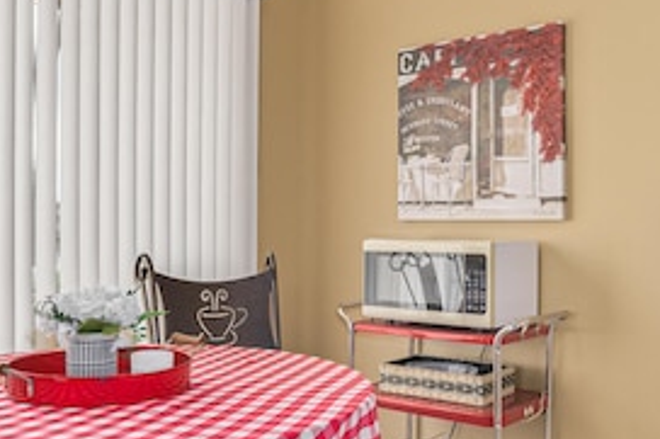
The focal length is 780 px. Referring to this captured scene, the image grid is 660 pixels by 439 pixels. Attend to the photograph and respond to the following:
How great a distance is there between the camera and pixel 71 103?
2580 millimetres

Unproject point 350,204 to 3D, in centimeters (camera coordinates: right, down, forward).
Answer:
(9, -7, 344)

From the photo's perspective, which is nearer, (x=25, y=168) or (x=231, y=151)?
(x=25, y=168)

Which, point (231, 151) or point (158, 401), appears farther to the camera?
point (231, 151)

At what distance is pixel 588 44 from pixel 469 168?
63 centimetres

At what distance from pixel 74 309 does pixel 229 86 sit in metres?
1.81

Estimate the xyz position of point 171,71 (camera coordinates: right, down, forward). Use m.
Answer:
(-0.60, -0.56, 2.93)

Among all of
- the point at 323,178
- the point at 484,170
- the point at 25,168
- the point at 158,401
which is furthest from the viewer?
the point at 323,178

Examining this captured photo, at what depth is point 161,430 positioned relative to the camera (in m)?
1.23

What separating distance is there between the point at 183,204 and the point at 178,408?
167cm

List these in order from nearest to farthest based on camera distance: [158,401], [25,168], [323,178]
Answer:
[158,401], [25,168], [323,178]

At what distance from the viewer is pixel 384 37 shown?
3.33m

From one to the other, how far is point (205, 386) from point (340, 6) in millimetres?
2333

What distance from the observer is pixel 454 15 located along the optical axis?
3.10 meters

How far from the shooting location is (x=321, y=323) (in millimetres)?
3552

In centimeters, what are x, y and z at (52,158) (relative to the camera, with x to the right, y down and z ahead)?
(-90, -20, 253)

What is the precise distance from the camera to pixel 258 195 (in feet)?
11.0

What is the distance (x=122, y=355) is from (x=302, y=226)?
6.44ft

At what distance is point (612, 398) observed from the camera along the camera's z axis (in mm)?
2703

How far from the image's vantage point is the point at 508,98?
292 cm

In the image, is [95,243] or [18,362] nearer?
[18,362]

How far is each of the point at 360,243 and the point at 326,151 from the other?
18.1 inches

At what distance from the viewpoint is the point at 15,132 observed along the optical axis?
242 cm
